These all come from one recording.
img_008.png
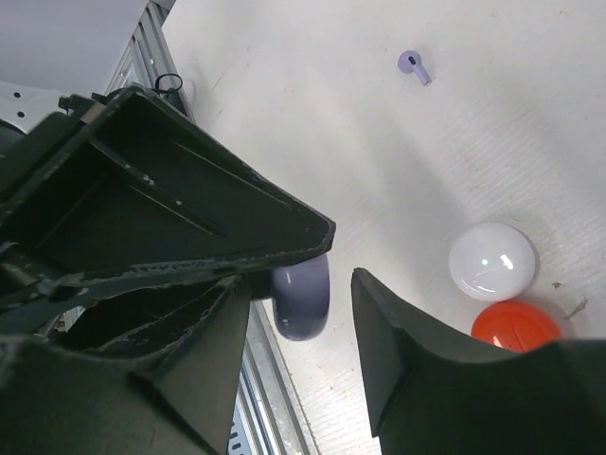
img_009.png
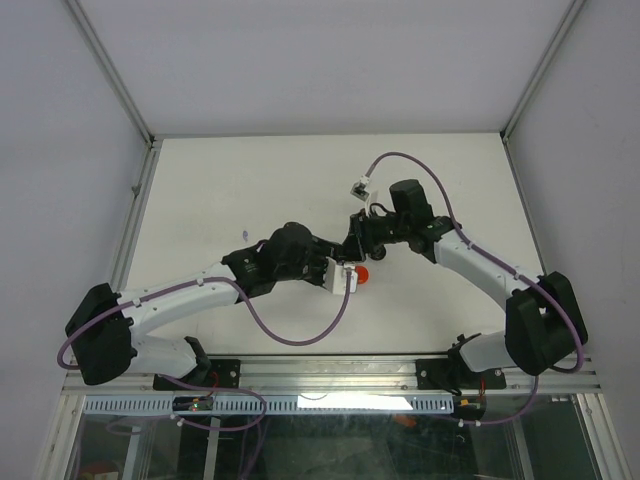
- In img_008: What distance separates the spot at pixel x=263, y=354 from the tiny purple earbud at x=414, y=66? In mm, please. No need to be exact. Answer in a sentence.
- The vector from the spot at pixel x=263, y=354 to the tiny purple earbud at x=414, y=66 has a length of 297 millimeters.
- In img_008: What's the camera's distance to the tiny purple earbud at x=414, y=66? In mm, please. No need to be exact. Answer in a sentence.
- The tiny purple earbud at x=414, y=66 lies at roughly 275 millimeters from the camera.
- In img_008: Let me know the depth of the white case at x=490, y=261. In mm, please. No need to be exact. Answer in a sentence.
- The distance from the camera to the white case at x=490, y=261 is 221 millimeters.
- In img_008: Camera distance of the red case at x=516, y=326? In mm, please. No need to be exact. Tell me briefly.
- The depth of the red case at x=516, y=326 is 212 millimeters.
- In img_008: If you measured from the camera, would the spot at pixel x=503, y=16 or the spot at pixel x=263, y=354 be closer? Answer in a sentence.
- From the camera's viewpoint, the closer of the spot at pixel x=503, y=16 and the spot at pixel x=263, y=354 is the spot at pixel x=503, y=16.
